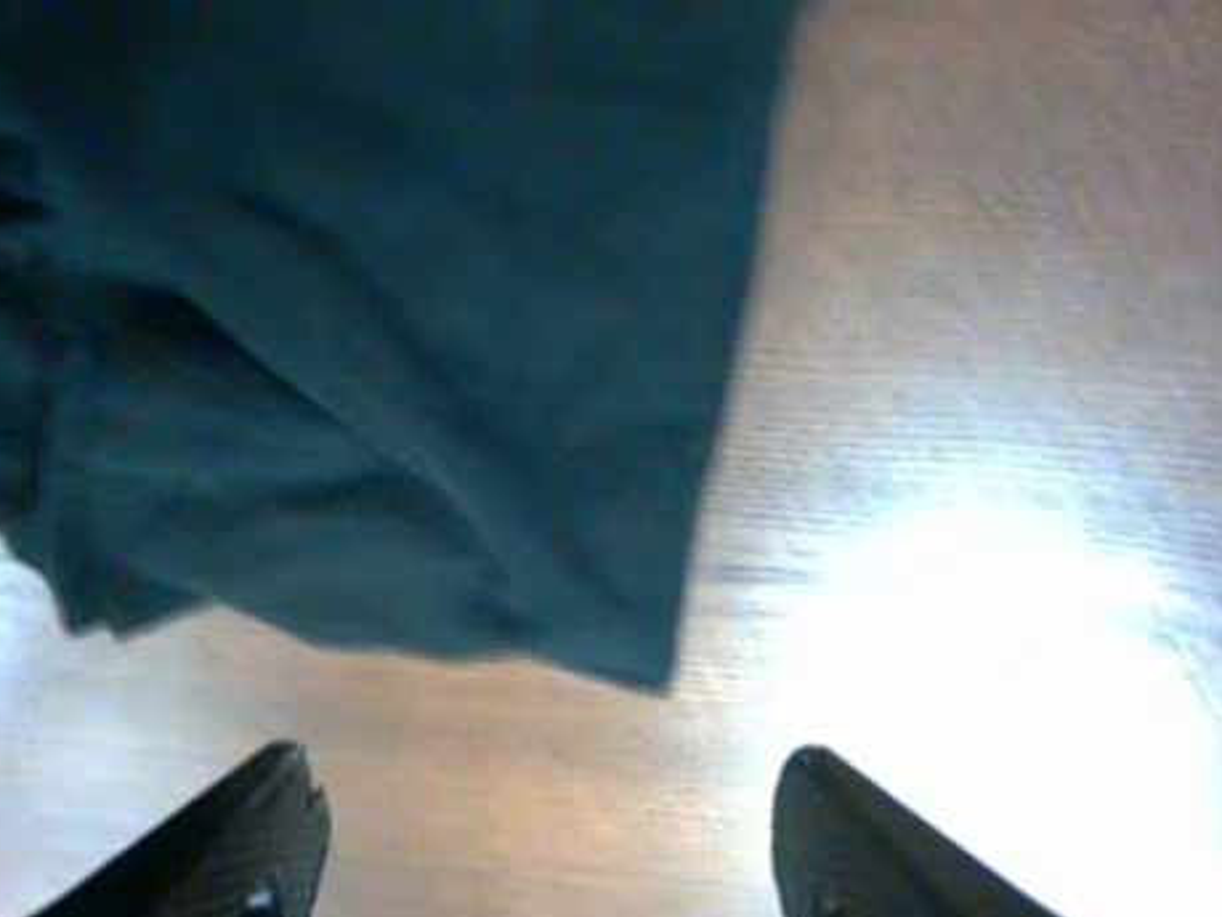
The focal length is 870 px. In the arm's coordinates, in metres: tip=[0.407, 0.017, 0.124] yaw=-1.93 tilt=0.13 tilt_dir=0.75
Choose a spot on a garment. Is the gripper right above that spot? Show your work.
Garment: pixel (237, 288)
Where the gripper would land: (607, 425)
Gap right in the image ~ -0.089 m
Gap up in the image ~ 0.034 m
Image right, in the arm's axes = (cos(yaw), sin(yaw)) = (cos(-1.93), sin(-1.93)) = (-0.352, -0.936)
Image up, in the arm's axes = (-sin(yaw), cos(yaw)) = (0.936, -0.352)
Move = gap right * image right + gap up * image up = -0.089 * (-0.352, -0.936) + 0.034 * (0.936, -0.352) = (0.063, 0.071) m
New position = tip + move = (0.407, 0.017) + (0.063, 0.071) = (0.470, 0.088) m
Distance to move = sqrt(0.063**2 + 0.071**2) = 0.095 m
Lined up (within 0.02 m)? 0.095 >= 0.02, so no
